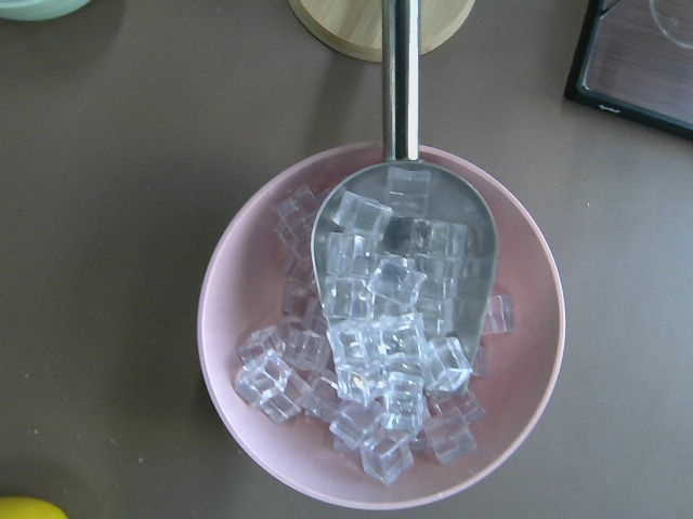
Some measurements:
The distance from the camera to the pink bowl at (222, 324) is 0.283 m.
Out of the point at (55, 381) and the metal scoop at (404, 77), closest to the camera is the metal scoop at (404, 77).
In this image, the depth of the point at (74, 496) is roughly 0.343 m.
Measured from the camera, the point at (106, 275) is 0.350 m away.
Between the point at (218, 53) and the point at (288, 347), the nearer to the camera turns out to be the point at (288, 347).
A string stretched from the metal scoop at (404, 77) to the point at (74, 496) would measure 0.347 m.
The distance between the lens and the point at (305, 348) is 0.305 m.
